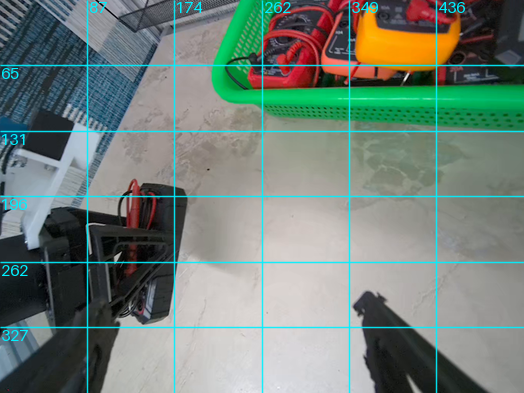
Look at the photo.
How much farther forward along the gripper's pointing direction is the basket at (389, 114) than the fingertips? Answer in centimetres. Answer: 20.1cm
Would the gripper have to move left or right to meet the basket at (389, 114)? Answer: Right
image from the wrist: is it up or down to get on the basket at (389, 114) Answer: Up
